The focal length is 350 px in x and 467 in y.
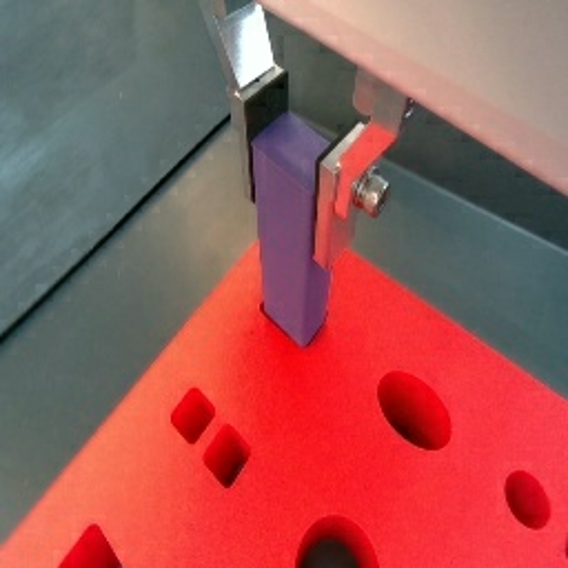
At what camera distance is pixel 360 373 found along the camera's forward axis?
7.09 inches

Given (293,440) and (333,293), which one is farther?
(333,293)

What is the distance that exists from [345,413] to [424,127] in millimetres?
214

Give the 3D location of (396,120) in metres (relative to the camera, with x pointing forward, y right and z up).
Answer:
(0.097, 0.033, 0.034)

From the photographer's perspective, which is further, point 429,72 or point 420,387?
point 420,387

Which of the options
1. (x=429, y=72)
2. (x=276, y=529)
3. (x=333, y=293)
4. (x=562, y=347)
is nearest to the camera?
(x=429, y=72)

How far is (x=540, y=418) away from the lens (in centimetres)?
16.4

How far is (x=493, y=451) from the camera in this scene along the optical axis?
15.9 centimetres

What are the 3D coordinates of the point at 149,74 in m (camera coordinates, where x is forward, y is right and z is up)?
(0.330, -0.123, 0.151)

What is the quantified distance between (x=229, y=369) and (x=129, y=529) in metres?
0.070

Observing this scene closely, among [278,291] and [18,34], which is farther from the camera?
[18,34]

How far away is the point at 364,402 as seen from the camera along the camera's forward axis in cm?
17.3

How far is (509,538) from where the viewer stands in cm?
14.3

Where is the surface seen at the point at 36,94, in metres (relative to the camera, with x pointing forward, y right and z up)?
(0.282, -0.199, 0.117)

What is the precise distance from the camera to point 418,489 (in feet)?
0.502

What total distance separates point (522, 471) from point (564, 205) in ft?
0.589

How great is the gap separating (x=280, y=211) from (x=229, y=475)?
11.3cm

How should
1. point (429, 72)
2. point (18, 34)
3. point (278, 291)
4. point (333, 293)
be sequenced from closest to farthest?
point (429, 72), point (278, 291), point (333, 293), point (18, 34)

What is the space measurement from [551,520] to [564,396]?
0.331 feet

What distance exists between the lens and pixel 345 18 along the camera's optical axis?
0.077 meters

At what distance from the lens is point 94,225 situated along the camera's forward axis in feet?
0.969

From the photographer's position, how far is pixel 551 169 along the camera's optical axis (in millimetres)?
64

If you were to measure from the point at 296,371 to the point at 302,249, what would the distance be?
0.061m
